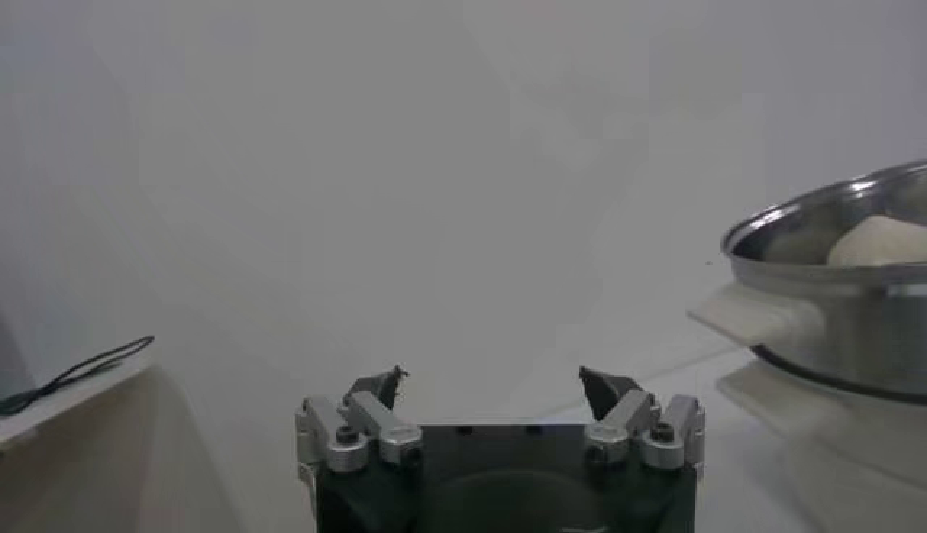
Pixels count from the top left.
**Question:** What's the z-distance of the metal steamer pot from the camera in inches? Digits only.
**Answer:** 9.9

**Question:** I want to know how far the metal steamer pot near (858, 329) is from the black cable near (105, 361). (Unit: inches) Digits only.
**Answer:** 32.5

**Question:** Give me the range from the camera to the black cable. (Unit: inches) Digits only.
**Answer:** 25.9

